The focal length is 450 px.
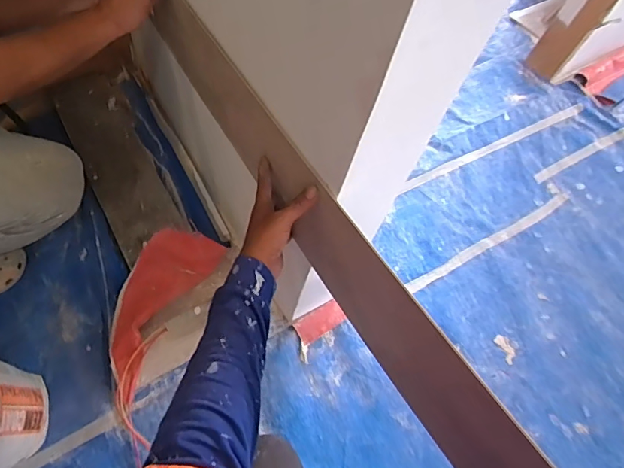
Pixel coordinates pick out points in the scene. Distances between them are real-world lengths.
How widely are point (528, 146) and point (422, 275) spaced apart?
541mm

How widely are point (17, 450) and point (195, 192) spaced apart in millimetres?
616

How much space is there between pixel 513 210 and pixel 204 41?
88.2 centimetres

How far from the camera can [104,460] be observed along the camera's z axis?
0.796 metres

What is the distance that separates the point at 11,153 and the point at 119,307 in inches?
14.46

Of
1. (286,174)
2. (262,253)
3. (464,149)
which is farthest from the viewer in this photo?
(464,149)

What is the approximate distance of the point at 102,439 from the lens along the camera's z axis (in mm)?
813

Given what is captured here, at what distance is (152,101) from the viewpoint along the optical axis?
1154 mm

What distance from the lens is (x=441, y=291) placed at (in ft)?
3.530

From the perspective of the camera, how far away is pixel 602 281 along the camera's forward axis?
113.2 centimetres

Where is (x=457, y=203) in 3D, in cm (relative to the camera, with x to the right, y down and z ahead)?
(35.5, -8.4, 119.1)

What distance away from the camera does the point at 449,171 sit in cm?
122.8

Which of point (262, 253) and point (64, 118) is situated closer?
point (262, 253)

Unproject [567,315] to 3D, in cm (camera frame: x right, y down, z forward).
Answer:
(53.4, 16.6, 107.2)

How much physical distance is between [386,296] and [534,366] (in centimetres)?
64.3

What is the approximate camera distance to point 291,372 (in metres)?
0.928

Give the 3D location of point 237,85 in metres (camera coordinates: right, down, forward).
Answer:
(-0.109, -0.217, 0.627)

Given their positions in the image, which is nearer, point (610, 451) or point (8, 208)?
point (8, 208)

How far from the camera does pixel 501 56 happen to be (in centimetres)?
150.3

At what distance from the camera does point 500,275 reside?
1.102 m

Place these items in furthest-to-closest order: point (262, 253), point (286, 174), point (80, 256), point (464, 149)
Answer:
point (464, 149)
point (80, 256)
point (286, 174)
point (262, 253)

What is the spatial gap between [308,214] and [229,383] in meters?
0.247

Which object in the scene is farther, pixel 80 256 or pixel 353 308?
pixel 80 256
